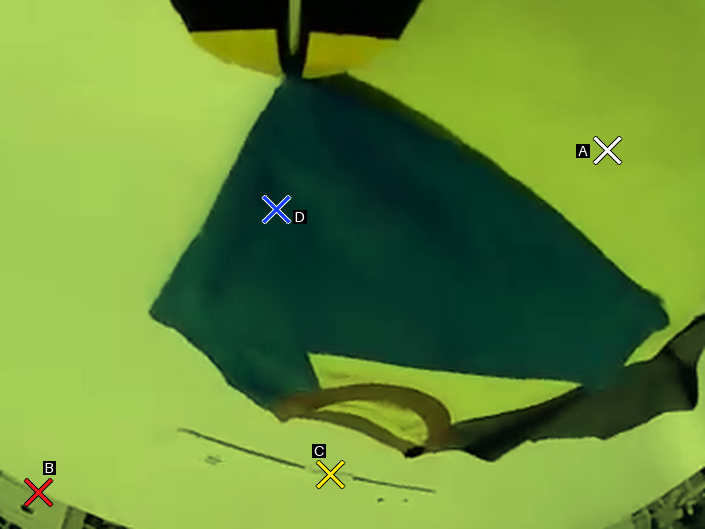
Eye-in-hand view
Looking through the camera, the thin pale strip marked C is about 34 centimeters away.
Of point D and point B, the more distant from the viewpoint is point B.
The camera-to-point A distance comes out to 15 centimeters.
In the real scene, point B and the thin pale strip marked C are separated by 196 centimeters, point to point.
